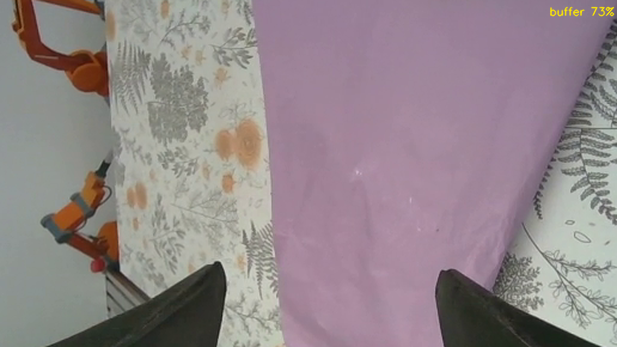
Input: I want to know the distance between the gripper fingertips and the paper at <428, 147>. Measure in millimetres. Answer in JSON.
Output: {"estimate_mm": 146}
